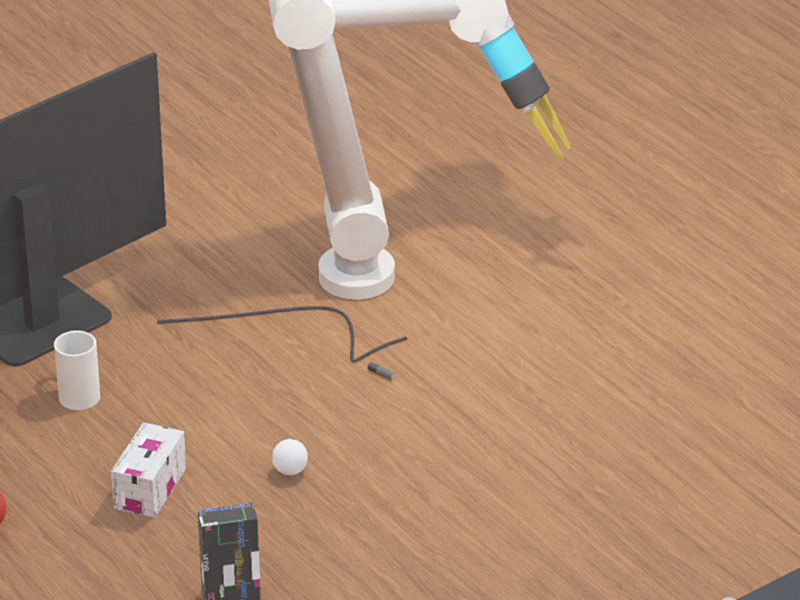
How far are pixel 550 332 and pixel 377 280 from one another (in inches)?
12.43

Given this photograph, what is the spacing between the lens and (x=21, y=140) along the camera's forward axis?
16.001ft

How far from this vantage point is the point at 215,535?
4.427m

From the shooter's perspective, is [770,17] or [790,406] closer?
[790,406]

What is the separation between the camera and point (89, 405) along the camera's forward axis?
4.904 m

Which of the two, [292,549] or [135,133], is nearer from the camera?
[292,549]

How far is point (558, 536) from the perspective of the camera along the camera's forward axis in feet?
15.228

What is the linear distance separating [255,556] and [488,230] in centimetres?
106.4

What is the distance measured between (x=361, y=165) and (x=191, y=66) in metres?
0.845

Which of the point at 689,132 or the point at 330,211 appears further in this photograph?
the point at 689,132

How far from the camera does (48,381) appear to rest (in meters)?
4.964

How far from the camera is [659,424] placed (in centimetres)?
486.9

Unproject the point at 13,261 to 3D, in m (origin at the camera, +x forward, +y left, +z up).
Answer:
(4.989, 0.648, 0.065)

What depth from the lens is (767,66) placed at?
227.39 inches

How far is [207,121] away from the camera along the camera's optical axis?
561.7cm

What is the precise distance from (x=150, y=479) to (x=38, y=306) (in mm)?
535

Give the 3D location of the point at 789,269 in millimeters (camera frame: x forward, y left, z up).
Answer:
(5224, -684, 54)
